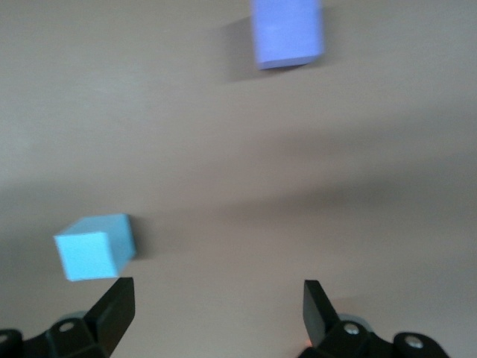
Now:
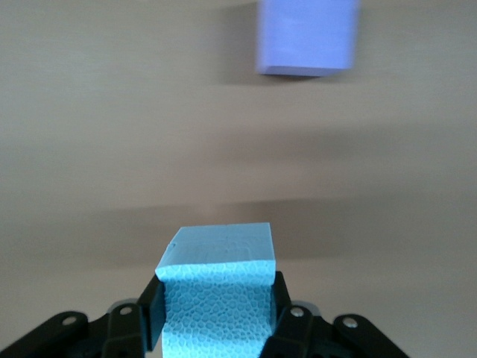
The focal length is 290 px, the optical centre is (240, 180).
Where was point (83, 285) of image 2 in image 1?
[147, 251]
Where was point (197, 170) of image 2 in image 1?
[222, 149]
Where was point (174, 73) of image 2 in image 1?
[197, 78]
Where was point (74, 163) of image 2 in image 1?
[132, 157]
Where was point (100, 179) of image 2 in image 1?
[152, 166]
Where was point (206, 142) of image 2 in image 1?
[226, 127]
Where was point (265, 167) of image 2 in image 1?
[275, 140]
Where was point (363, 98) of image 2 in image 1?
[344, 75]
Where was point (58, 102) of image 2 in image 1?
[116, 113]
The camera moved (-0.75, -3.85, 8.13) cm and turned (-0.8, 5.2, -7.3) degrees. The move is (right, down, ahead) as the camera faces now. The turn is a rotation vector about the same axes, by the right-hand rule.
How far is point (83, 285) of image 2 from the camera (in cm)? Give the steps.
In image 1: (147, 251)
Lens distortion: small
Without the rotation = (147, 251) rotated by (0.8, -5.2, 7.3) degrees = (109, 235)
Shift in y = 235 - 285 = -50 px
Pixels from centre = 235 - 180 = 55 px
Depth = (focal length · move down - pixels from centre · move ahead) / shift = (290 · (-3.85) - 55 · 8.13) / (-50) = (-1116.5 - 447.15) / (-50) = -1563.65 / (-50) = 31.3 cm
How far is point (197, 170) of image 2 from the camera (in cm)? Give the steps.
In image 1: (222, 149)
Lens distortion: small
Without the rotation = (222, 149) rotated by (0.8, -5.2, 7.3) degrees = (200, 141)
Shift in y = 141 - 170 = -29 px
Pixels from centre = 141 - 180 = -39 px
Depth = (focal length · move down - pixels from centre · move ahead) / shift = (290 · (-3.85) - (-39) · 8.13) / (-29) = (-1116.5 - (-317.07)) / (-29) = -799.43 / (-29) = 27.6 cm
